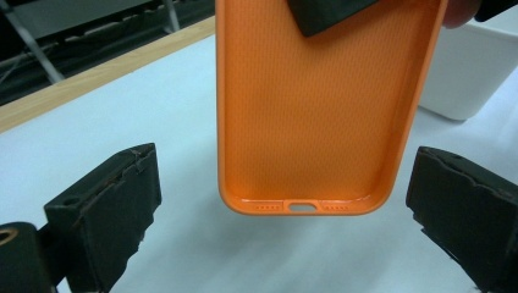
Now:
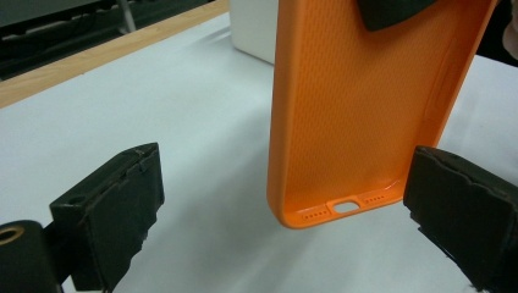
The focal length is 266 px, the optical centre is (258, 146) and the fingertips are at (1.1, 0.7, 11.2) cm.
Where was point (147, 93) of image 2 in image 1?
[189, 90]
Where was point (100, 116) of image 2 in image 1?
[146, 112]
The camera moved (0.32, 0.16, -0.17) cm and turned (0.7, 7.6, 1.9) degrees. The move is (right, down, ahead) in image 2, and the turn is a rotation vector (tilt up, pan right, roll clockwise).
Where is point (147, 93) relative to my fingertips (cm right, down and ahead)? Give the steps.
Match in image 1: (189, 90)
Lens distortion: small
Without the rotation = (189, 90) rotated by (-0.7, -7.6, -1.9) degrees = (148, 94)
Shift in x = 148 - 147 = 1 px, too small to triangulate
Depth ≈ 30.9 cm
Right of the camera = (x - centre x) * depth / focal length = (147 - 258) * 30.9 / 266 = -12.9 cm
Down from the camera = (y - centre y) * depth / focal length = (93 - 146) * 30.9 / 266 = -6.2 cm
From the fingertips = (right, down, depth) - fingertips = (-12.9, -6.2, 30.9) - (1.1, 0.7, 11.2) = (-14.0, -6.9, 19.7) cm
If I closed now, would that point be between the fingertips? no
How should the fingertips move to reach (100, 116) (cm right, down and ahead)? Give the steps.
Match in image 1: (146, 112)
Lens distortion: small
Without the rotation = (146, 112) rotated by (-0.7, -7.6, -1.9) degrees = (101, 118)
Shift in y = 118 - 116 = 2 px, too small to triangulate
Depth ≈ 28.0 cm
Right of the camera = (x - centre x) * depth / focal length = (100 - 258) * 28.0 / 266 = -16.6 cm
Down from the camera = (y - centre y) * depth / focal length = (116 - 146) * 28.0 / 266 = -3.2 cm
From the fingertips = (right, down, depth) - fingertips = (-16.6, -3.2, 28.0) - (1.1, 0.7, 11.2) = (-17.7, -3.9, 16.8) cm
If I closed now, would that point be between the fingertips? no
